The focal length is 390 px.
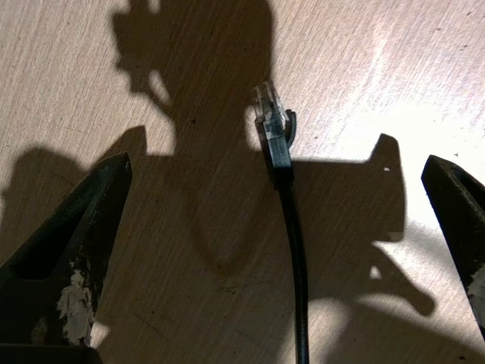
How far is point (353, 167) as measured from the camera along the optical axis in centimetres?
16.0

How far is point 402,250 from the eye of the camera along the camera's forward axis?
16.3cm

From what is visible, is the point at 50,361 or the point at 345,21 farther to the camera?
the point at 345,21

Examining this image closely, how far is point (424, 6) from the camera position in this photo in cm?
14.6

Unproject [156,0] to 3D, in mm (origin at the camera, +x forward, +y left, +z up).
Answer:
(156, 35, 74)

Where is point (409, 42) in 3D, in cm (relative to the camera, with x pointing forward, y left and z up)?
(14.9, -6.6, 5.5)

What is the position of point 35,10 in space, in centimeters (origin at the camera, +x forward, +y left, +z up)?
(16.0, 8.7, 7.2)

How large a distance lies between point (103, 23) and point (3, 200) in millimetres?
95

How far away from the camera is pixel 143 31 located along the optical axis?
0.159 m

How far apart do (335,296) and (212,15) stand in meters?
0.131

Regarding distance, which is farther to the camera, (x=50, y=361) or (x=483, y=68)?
(x=483, y=68)

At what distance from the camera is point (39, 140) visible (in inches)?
6.78

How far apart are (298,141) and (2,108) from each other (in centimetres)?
13.2

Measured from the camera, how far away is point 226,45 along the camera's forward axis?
157 mm

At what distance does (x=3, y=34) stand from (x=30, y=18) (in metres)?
0.014

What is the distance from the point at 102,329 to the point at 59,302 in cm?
13.7

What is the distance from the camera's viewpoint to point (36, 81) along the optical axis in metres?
0.167

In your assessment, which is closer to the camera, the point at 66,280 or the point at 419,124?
the point at 66,280

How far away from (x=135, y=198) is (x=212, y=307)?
62 millimetres

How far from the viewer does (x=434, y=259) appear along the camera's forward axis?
0.162 metres

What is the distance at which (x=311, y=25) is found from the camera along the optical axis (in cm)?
15.2
